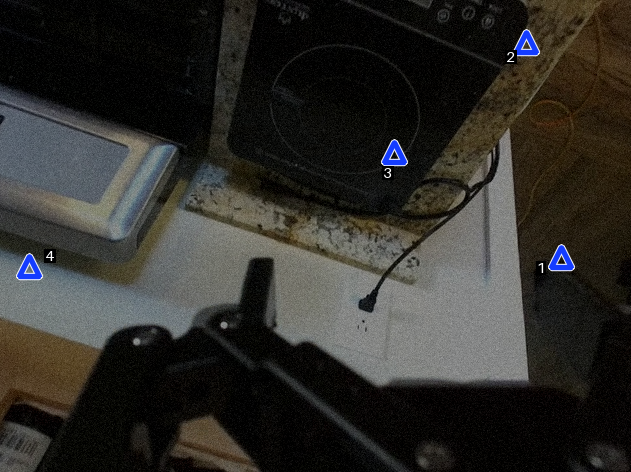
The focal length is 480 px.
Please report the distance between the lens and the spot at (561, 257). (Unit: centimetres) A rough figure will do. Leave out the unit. 216
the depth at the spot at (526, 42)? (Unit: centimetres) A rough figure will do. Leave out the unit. 60
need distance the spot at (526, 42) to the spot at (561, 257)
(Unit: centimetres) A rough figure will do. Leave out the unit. 181
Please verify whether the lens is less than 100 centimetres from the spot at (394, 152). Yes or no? yes
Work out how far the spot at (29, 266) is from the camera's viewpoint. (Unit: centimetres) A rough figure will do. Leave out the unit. 68
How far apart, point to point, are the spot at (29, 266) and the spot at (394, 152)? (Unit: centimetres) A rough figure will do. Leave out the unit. 54
